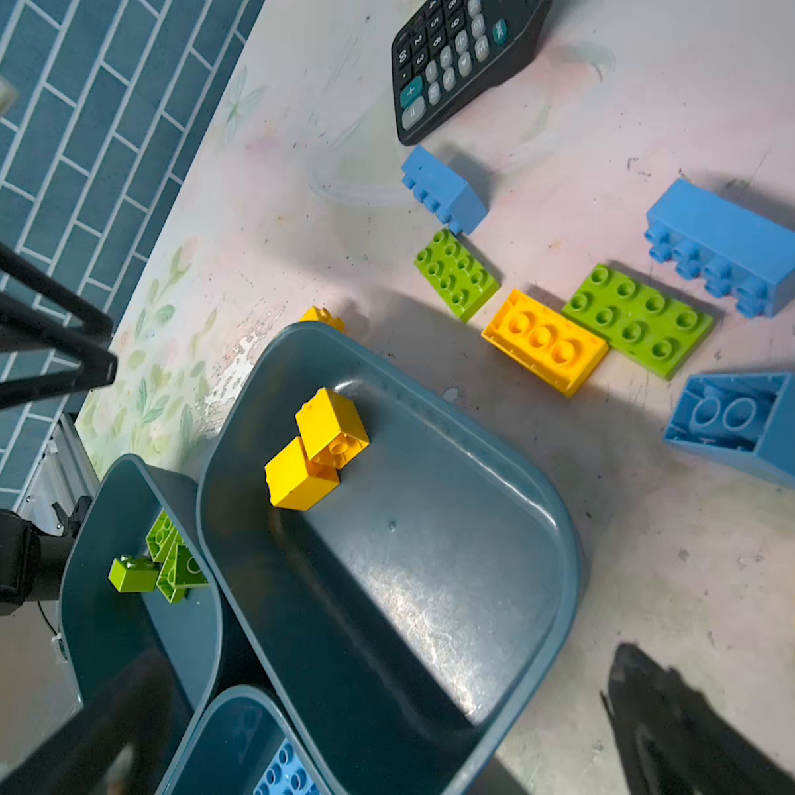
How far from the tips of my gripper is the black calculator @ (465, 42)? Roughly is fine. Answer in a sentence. Measured from the fingertips, the black calculator @ (465, 42) is 39 centimeters away.
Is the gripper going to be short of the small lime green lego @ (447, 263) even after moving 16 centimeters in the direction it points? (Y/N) Y
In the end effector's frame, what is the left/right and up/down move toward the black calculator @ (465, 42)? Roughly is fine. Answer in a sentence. In the end effector's frame, pointing the fingers straight at the black calculator @ (465, 42) calls for a shift of 7 centimeters right and 17 centimeters up.
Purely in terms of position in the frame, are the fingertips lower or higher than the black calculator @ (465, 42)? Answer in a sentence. The fingertips are lower in the frame.
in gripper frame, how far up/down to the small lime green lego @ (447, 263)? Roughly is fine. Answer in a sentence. The TCP, moving up or down in gripper coordinates to center on the small lime green lego @ (447, 263), needs to go 4 centimeters up.
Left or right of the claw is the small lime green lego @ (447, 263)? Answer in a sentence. With respect to the fingers, the small lime green lego @ (447, 263) is located on the right.
